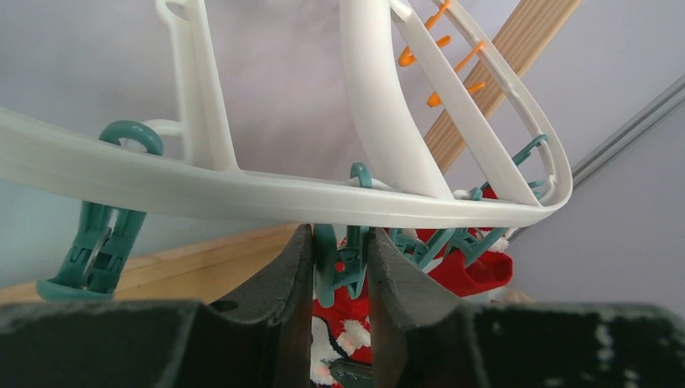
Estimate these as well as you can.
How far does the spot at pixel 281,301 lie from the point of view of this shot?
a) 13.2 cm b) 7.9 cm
b

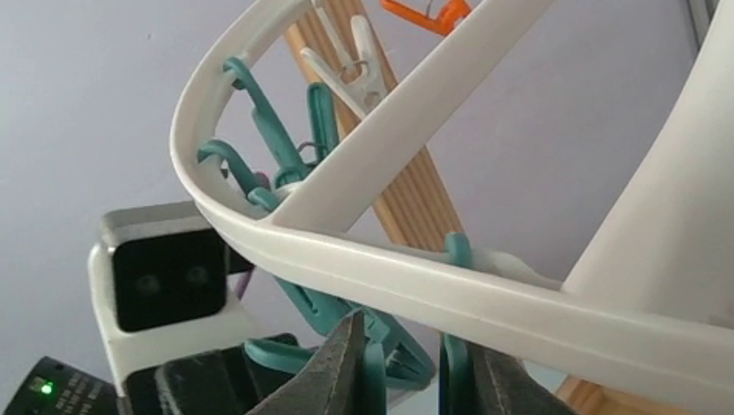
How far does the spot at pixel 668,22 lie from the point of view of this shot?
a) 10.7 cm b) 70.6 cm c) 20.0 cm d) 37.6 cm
b

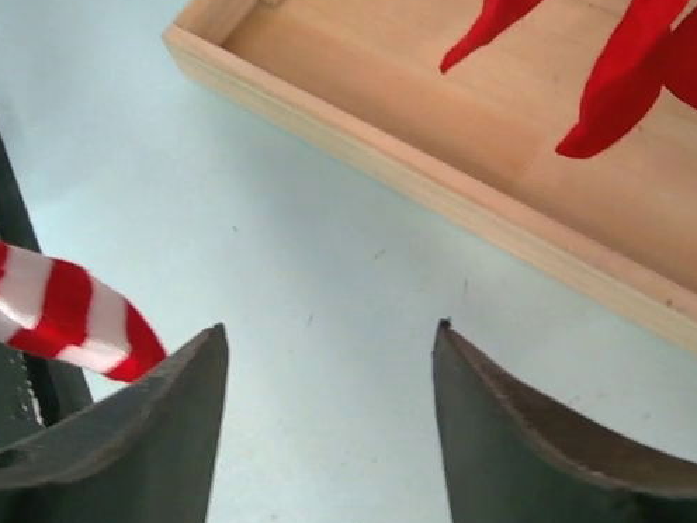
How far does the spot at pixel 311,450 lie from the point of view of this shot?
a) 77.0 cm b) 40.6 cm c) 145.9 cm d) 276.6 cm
b

